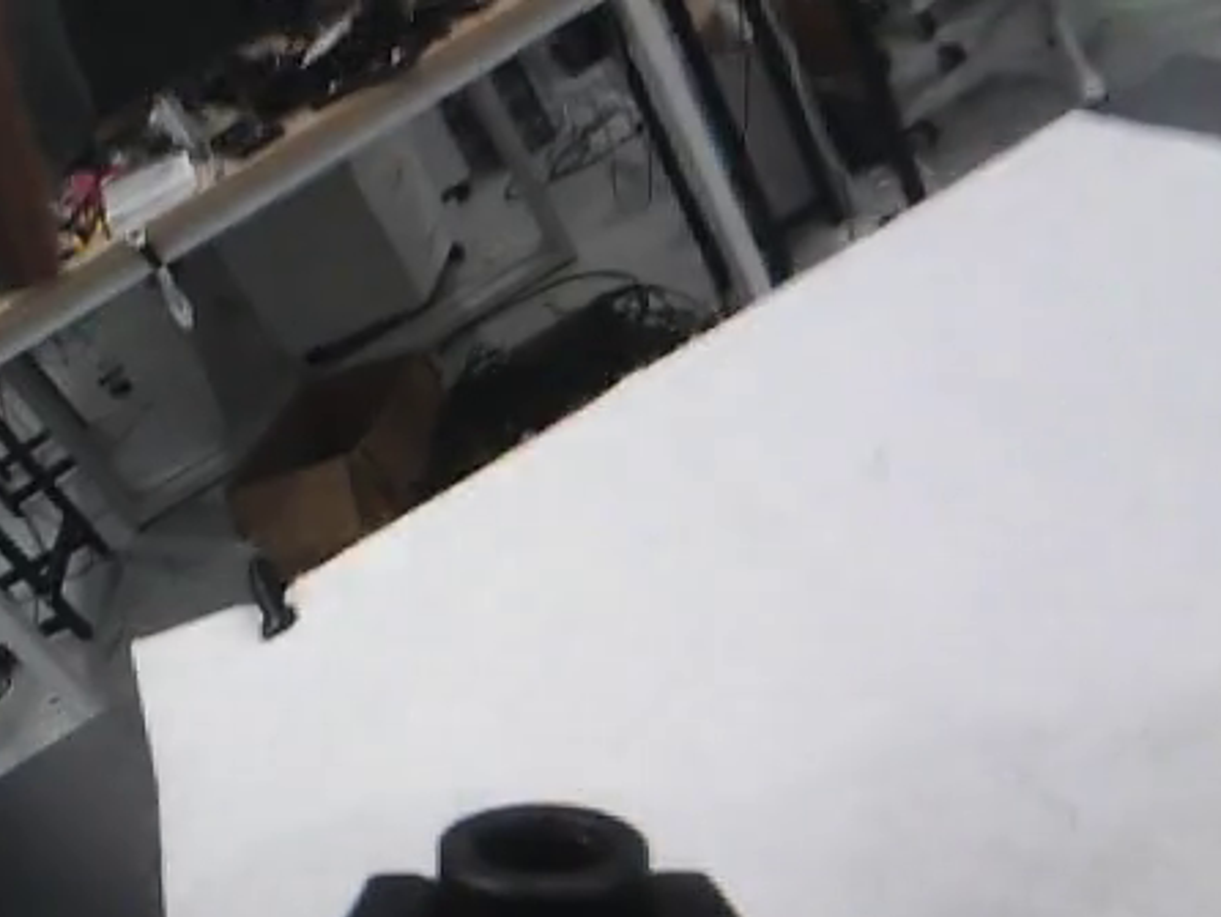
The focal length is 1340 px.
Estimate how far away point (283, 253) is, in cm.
302.7
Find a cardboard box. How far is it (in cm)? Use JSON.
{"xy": [335, 472], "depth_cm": 206.4}
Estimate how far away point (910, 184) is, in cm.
226.3
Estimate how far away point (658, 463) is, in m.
0.658
